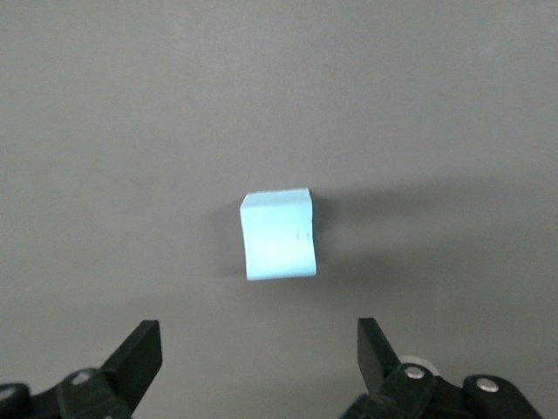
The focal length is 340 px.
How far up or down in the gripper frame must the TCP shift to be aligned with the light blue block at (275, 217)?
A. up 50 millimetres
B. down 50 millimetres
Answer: A
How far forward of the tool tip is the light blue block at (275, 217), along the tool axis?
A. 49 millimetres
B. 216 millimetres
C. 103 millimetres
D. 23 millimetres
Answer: C
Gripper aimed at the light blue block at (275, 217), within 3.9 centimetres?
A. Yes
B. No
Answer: B
